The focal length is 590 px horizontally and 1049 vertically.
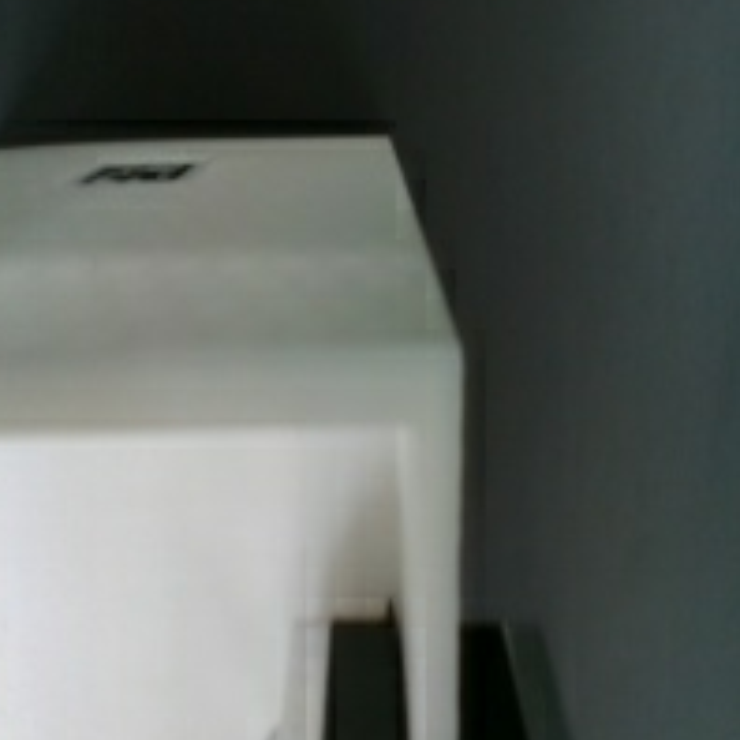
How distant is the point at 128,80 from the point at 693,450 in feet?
0.590

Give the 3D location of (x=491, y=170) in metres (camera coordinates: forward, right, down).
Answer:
(0.170, 0.035, -0.033)

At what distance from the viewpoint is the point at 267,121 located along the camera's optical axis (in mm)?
166

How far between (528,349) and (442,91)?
0.051m

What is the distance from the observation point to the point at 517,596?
0.632ft

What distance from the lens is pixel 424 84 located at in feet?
0.544

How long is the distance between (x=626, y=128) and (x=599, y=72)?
1.2cm

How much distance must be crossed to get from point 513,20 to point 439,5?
0.83 inches

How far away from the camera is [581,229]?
0.174m

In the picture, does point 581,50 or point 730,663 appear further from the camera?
point 730,663

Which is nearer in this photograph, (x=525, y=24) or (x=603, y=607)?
(x=525, y=24)

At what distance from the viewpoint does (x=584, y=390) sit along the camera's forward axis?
18.2cm

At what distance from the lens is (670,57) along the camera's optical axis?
167mm

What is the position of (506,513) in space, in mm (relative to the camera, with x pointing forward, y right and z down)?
(188, 43, 26)

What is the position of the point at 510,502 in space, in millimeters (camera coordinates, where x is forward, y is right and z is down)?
(187, 44, 24)

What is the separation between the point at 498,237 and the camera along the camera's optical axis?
6.83 inches

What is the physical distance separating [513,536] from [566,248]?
5.4cm

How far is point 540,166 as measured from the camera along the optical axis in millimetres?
170

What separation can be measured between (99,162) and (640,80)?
0.497ft

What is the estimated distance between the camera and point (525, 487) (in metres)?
0.186
